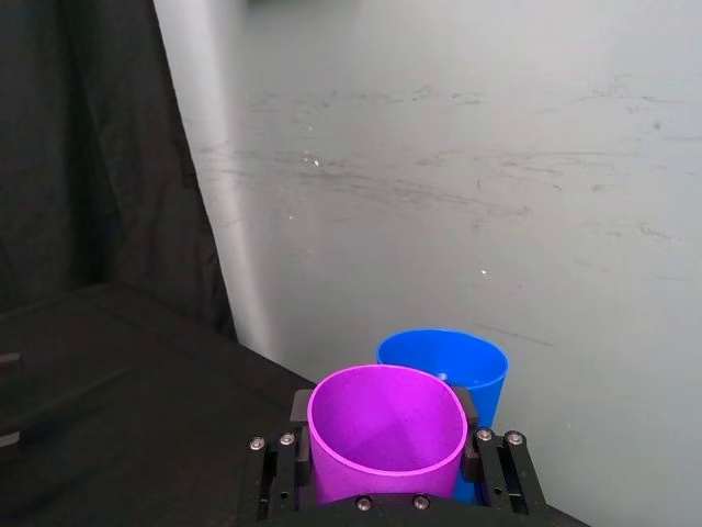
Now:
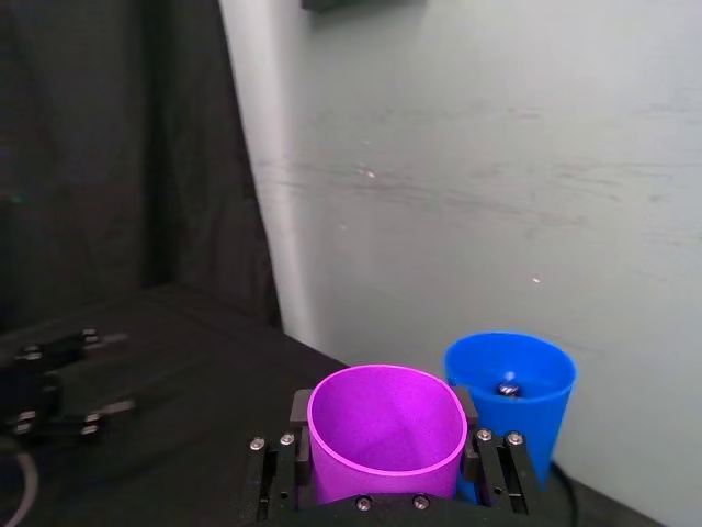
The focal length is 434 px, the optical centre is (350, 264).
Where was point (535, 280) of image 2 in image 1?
[481, 272]
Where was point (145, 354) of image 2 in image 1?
[65, 364]
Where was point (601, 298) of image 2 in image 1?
[547, 289]
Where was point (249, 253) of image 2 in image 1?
[192, 247]
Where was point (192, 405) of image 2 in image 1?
[111, 422]
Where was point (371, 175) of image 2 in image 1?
[316, 163]
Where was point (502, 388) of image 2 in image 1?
hidden
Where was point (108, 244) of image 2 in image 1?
[27, 242]
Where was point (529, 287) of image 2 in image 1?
[477, 279]
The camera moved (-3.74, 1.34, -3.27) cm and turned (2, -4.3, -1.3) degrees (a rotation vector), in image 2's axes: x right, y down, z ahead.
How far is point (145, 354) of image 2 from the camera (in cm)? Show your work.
Same point in image 1: (65, 364)
Lens distortion: small
With the camera's turn undone = (65, 364) rotated by (-2, 4.3, 1.3) degrees = (105, 369)
Disparity in x = 105 - 145 = -40 px
Pixels from centre = 105 - 350 = -245 px
Depth = (focal length · move right - pixels from centre · move ahead) / disparity = (434 · (-3.74) - (-245) · (-3.27)) / (-40) = (-1623.16 - 801.15) / (-40) = -2424.31 / (-40) = 60.6 cm
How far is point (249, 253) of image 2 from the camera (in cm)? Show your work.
Same point in image 1: (192, 247)
Lens distortion: small
With the camera's turn undone = (192, 247) rotated by (-2, 4.3, 1.3) degrees = (228, 259)
Disparity in x = 228 - 249 = -21 px
Pixels from centre = 228 - 350 = -122 px
Depth = (focal length · move right - pixels from centre · move ahead) / disparity = (434 · (-3.74) - (-122) · (-3.27)) / (-21) = (-1623.16 - 398.94) / (-21) = -2022.1 / (-21) = 96.3 cm
